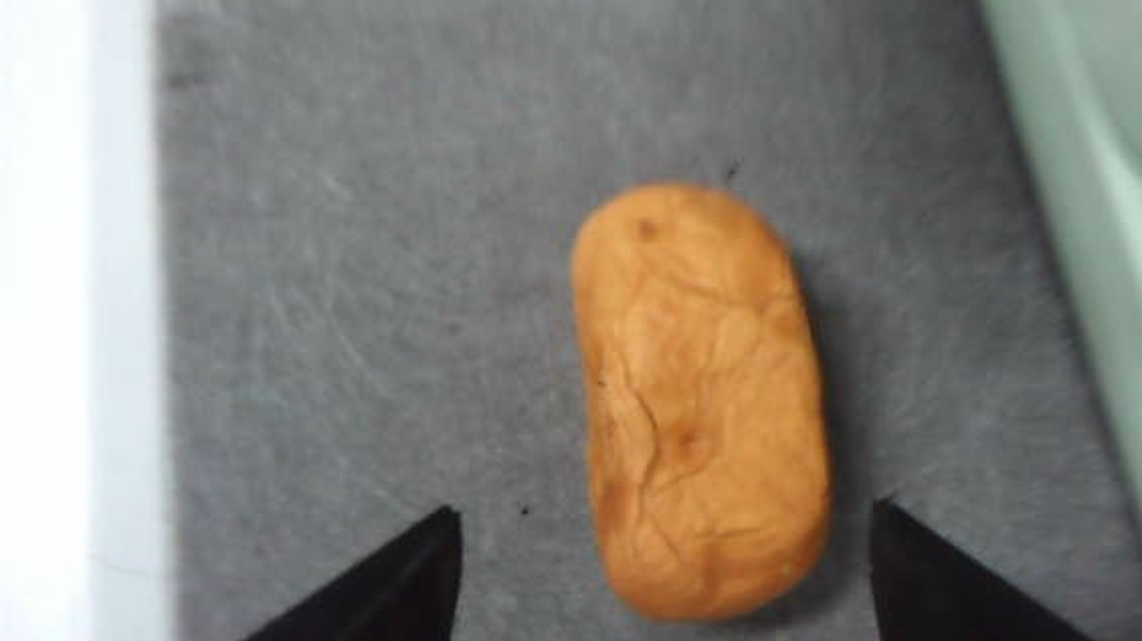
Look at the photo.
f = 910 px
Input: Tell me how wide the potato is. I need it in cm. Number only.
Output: 4.6
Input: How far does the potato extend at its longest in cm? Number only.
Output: 8.9
